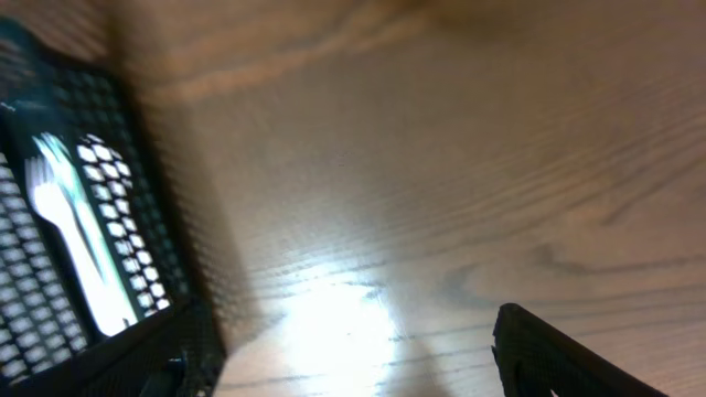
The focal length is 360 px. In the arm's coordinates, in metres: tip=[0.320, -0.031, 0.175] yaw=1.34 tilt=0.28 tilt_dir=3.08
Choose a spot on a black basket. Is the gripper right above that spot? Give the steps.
Black basket: pixel (64, 98)
Where the gripper would land: (362, 204)
Gap right in the picture ≈ -0.172 m
Gap up in the picture ≈ 0.074 m
Picture right, in the arm's axes = (cos(yaw), sin(yaw)) = (cos(1.34), sin(1.34)) = (0.229, 0.973)
Picture up, in the arm's axes = (-sin(yaw), cos(yaw)) = (-0.973, 0.229)
Move = gap right * picture right + gap up * picture up = -0.172 * (0.229, 0.973) + 0.074 * (-0.973, 0.229) = (-0.111, -0.150) m
Target = tip + move = (0.320, -0.031) + (-0.111, -0.150) = (0.209, -0.181) m
Length of the move = sqrt((-0.111)^2 + (-0.150)^2) = 0.187 m
Lined up (within 0.02 m)? 0.187 >= 0.02, so no
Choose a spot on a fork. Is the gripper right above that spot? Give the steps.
Fork: pixel (47, 197)
Where the gripper would land: (362, 204)
Gap right in the picture ≈ -0.250 m
Gap up in the picture ≈ 0.005 m
Picture right, in the arm's axes = (cos(yaw), sin(yaw)) = (cos(1.34), sin(1.34)) = (0.229, 0.973)
Picture up, in the arm's axes = (-sin(yaw), cos(yaw)) = (-0.973, 0.229)
Move = gap right * picture right + gap up * picture up = -0.250 * (0.229, 0.973) + 0.005 * (-0.973, 0.229) = (-0.062, -0.242) m
Target = tip + move = (0.320, -0.031) + (-0.062, -0.242) = (0.258, -0.273) m
Length of the move = sqrt((-0.062)^2 + (-0.242)^2) = 0.250 m
Lined up (within 0.02 m)? 0.250 >= 0.02, so no
